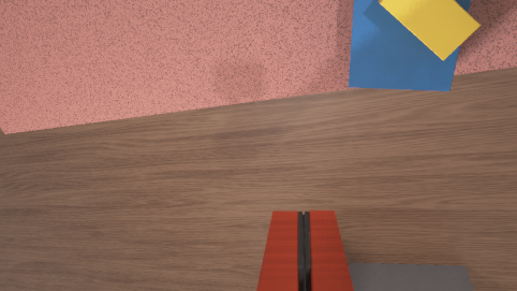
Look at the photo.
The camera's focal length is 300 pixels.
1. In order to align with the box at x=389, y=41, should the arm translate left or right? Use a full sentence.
With the gripper as reference, the box at x=389, y=41 sits to the right.
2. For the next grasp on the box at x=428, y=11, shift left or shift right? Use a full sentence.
The side of the gripper that the box at x=428, y=11 is on is the right.
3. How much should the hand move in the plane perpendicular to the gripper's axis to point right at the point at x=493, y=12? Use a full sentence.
To aim the arm at the point at x=493, y=12, jog it 22.5 centimeters to the right and 5.3 centimeters up.
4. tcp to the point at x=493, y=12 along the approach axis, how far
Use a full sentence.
The axial distance from the jaws to the point at x=493, y=12 is 29.8 centimeters.
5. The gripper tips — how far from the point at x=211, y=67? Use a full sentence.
The distance separating the point at x=211, y=67 from the fingertips is 39.6 centimeters.
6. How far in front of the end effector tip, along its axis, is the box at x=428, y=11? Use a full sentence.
Along the gripper's pointing direction, the box at x=428, y=11 lies ahead of the fingertips by 20.6 centimeters.
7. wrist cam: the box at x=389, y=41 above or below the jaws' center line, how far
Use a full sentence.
In gripper coordinates, the vertical delta from the gripper's pointing axis to the box at x=389, y=41 is 2.7 centimeters up.
